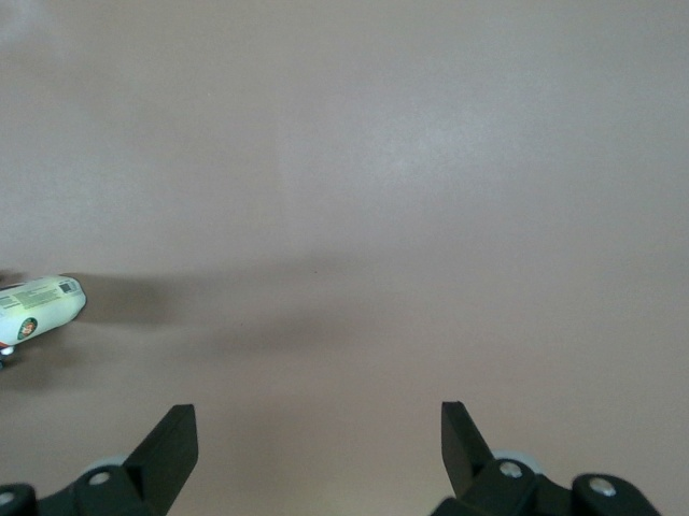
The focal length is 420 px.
[request] Work out how far point 563,469 is from the camera's viewpoint. [inches] Roughly is fine. Number only.
[reply] 25
[request] Work out how far point 663,73 is from the camera's viewpoint. [inches] Roughly is fine. Number only.
[reply] 22
[request] Work out how far point 586,361 is from the camera's viewpoint. [inches] Roughly is fine. Number only.
[reply] 24
